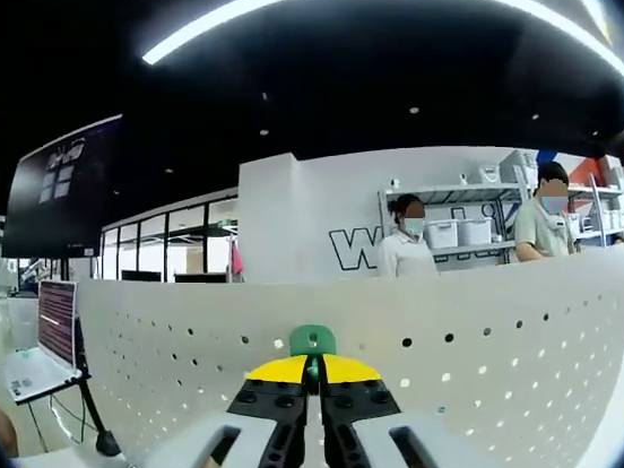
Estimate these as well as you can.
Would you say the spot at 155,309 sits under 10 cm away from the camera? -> nope
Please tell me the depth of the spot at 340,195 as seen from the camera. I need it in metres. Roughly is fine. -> Around 2.73 m.
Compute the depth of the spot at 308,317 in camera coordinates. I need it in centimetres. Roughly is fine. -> Somewhere near 13 cm.
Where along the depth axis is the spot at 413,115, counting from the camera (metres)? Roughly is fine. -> Its depth is about 2.21 m.
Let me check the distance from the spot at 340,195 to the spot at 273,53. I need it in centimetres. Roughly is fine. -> Approximately 171 cm.
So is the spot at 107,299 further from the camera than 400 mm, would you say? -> nope
